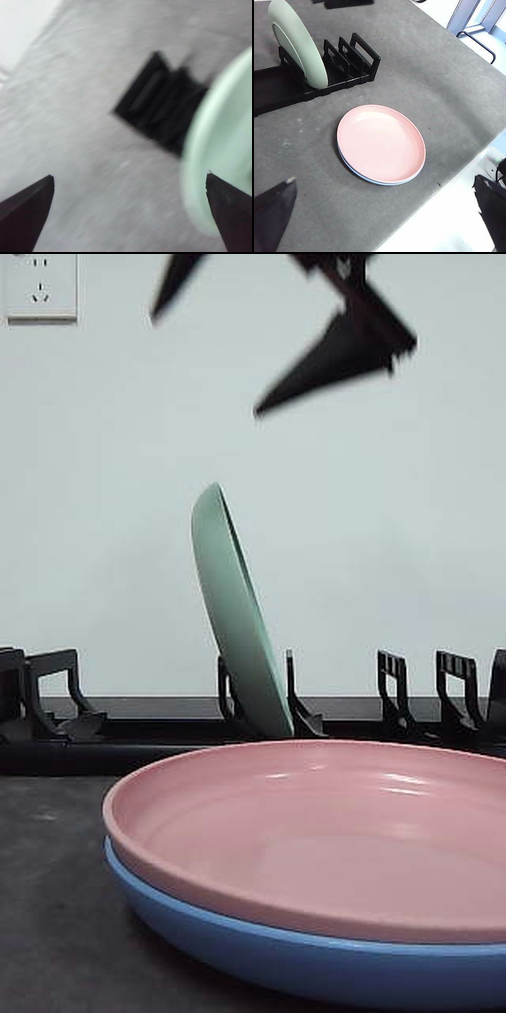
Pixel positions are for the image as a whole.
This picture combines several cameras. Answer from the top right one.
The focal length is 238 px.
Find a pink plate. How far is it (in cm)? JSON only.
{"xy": [379, 142], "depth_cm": 54.4}
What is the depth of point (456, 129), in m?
0.663
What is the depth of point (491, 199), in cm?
10.4
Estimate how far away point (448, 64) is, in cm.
87.8
